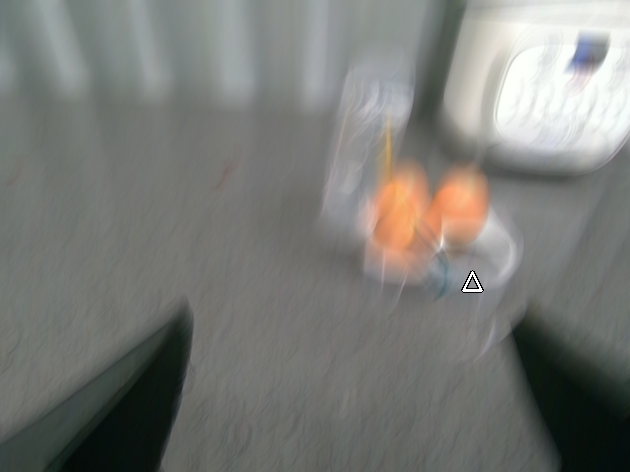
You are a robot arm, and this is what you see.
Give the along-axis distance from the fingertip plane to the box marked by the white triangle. 5.0 inches
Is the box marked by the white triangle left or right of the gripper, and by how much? 3.6 inches right
